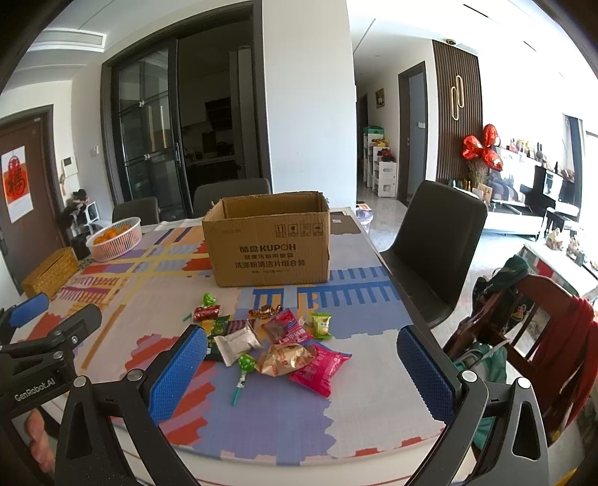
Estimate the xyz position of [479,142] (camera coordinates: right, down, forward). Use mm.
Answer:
(1986, -1292, 1765)

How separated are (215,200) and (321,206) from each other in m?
0.65

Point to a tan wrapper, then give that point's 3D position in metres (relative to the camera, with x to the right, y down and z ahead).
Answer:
(286,359), at (-0.020, 0.123, 0.259)

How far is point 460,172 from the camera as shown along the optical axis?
82.09 inches

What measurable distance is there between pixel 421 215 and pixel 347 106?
38.34 inches

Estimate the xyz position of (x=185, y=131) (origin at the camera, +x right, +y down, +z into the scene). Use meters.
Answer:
(-2.006, -2.162, 3.152)

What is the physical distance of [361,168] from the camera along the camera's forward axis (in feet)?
13.89

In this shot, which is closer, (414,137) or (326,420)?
(326,420)

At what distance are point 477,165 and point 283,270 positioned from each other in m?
2.70

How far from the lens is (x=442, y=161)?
206.5cm

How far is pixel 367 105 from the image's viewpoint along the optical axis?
4124mm

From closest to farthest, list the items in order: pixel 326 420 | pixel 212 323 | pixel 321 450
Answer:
pixel 321 450
pixel 326 420
pixel 212 323

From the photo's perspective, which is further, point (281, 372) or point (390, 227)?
point (390, 227)

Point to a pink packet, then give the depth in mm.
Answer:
(321, 368), 253 mm

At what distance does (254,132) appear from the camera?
4.832 ft

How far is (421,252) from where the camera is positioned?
795mm

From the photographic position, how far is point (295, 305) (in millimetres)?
407

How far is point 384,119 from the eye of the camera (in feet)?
11.32

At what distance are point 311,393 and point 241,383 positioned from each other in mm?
93
